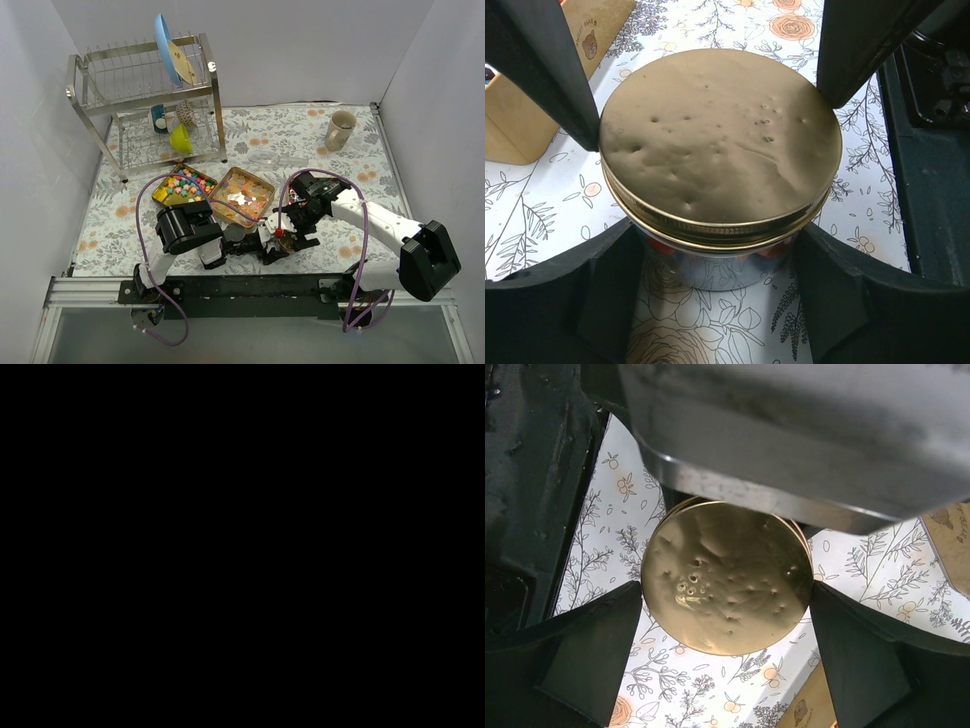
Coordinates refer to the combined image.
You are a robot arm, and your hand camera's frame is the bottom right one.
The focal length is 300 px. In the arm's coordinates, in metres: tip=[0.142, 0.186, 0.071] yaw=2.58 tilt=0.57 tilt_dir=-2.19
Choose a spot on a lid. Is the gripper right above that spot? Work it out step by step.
Lid: pixel (728, 576)
Going straight down, the gripper lands at: (725, 587)
Error right in the image ≈ 0.001 m
Error up in the image ≈ 0.009 m
Image right, in the arm's axes = (cos(yaw), sin(yaw)) = (cos(2.58), sin(2.58)) = (-0.846, 0.533)
Image up, in the arm's axes = (-sin(yaw), cos(yaw)) = (-0.533, -0.846)
Move = error right * image right + error up * image up = 0.001 * (-0.846, 0.533) + 0.009 * (-0.533, -0.846) = (-0.006, -0.007) m
Target = tip + move = (0.142, 0.186) + (-0.006, -0.007) = (0.136, 0.179) m
Distance to move = sqrt((-0.006)^2 + (-0.007)^2) = 0.009 m
Lined up (within 0.02 m)? 0.009 < 0.02, so yes
